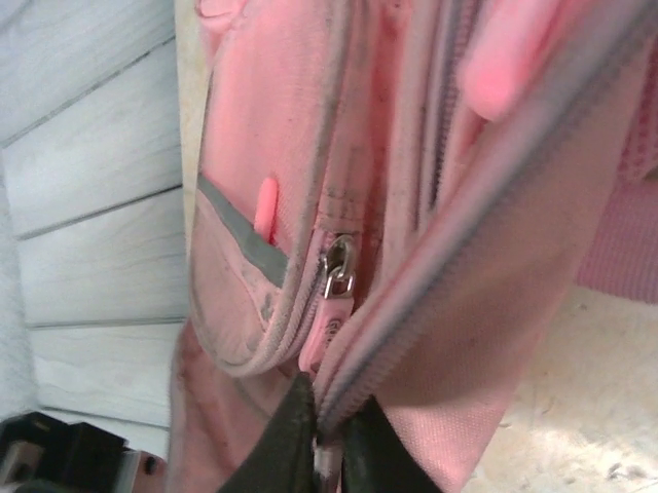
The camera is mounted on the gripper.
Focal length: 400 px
Judging from the image, how far is pixel column 526, row 476 from pixel column 20, row 177? Report lengths in centimeters. My estimate is 69.4 centimeters.
How far is pixel column 135, row 379 away from pixel column 629, row 336? Report lengths in centimeters. Looks like 72.1 centimeters.
What's the extra depth of pixel column 71, row 207 beyond pixel column 526, row 476? Report lengths in centimeters. Around 45.0 centimeters deeper.
Report the depth value at pixel column 629, row 336. Report lengths in centimeters. I'd estimate 11.7 centimeters.
the camera and pixel column 20, row 177 less than 100 centimeters apart? True or false? true
